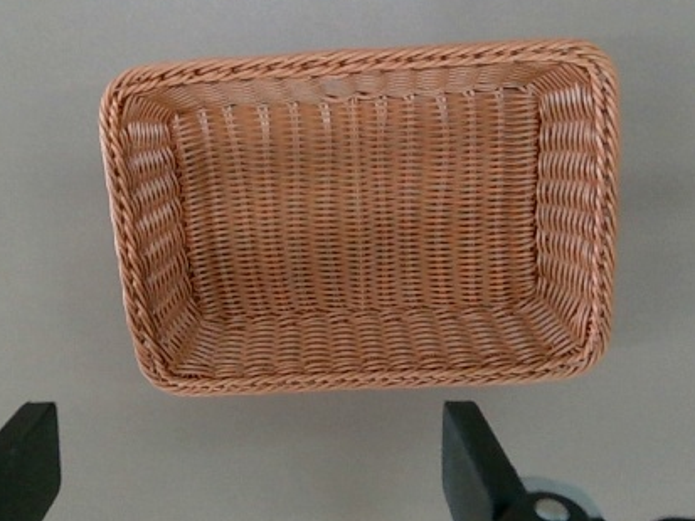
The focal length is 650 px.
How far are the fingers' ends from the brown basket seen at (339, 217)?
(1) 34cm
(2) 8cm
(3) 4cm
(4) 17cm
1
